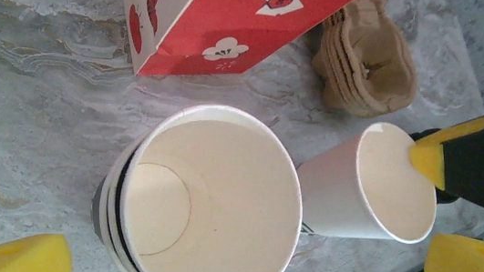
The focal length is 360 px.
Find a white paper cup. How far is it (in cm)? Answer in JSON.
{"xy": [350, 190], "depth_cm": 24.1}
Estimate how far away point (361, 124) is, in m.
0.435
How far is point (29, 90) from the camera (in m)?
0.254
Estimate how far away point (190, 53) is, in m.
0.265
